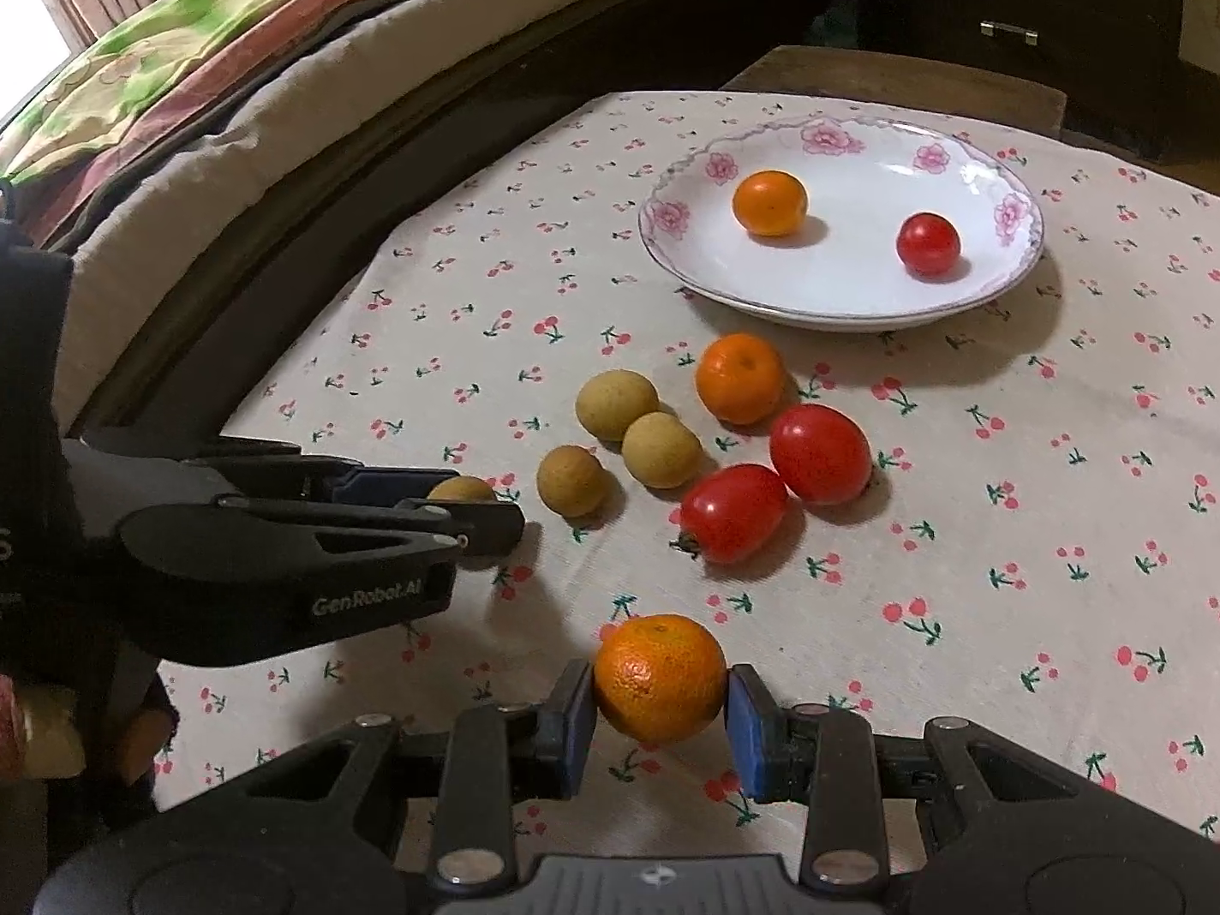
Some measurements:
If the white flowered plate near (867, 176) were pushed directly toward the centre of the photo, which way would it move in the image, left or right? left
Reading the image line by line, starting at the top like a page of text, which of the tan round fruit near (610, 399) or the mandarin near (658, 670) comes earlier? the tan round fruit
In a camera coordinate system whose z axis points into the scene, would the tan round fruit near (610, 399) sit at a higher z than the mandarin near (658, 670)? yes
